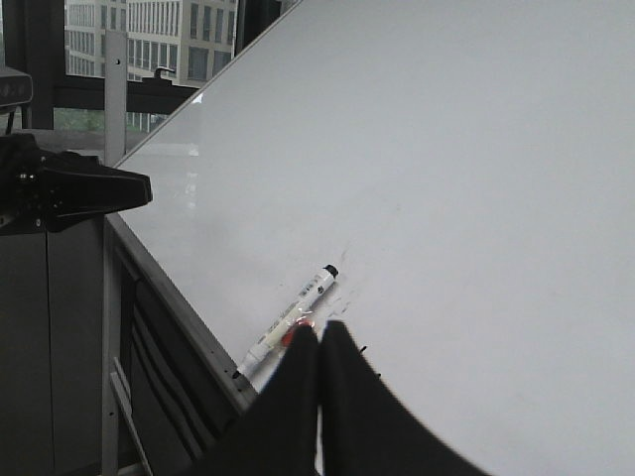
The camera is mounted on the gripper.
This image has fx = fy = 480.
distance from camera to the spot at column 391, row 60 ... 0.65 m
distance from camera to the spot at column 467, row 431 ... 0.31 m
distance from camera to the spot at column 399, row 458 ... 0.06 m
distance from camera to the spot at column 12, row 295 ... 0.96 m
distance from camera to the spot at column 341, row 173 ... 0.55 m
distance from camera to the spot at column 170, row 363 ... 0.68 m
